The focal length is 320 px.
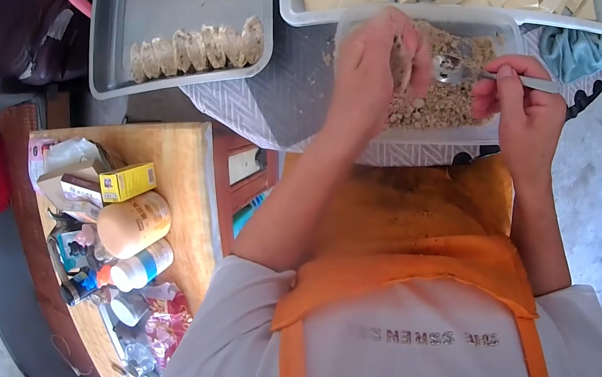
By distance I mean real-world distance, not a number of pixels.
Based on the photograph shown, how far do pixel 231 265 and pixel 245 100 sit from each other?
22.0 cm

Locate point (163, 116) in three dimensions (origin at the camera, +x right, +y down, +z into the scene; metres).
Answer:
(-0.597, -0.290, 1.247)

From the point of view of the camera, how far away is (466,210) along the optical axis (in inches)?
15.34

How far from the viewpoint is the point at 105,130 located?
2.238 ft

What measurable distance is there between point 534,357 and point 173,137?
2.182 ft

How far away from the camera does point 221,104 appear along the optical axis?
43.0 cm

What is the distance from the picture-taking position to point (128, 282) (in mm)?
549

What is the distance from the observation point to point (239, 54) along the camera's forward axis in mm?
383

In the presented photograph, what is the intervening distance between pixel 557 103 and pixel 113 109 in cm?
160.2

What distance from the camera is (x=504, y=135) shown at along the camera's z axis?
0.727 ft

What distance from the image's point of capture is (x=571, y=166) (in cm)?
88.6

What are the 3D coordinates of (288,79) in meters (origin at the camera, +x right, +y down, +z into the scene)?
(-0.018, -0.140, 0.399)

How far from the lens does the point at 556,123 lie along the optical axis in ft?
0.645

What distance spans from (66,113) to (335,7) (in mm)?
1471

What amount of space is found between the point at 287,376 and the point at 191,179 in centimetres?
51.6

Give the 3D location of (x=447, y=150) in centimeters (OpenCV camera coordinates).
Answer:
(18.8, -4.8, 38.0)

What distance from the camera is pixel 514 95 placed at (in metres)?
0.208
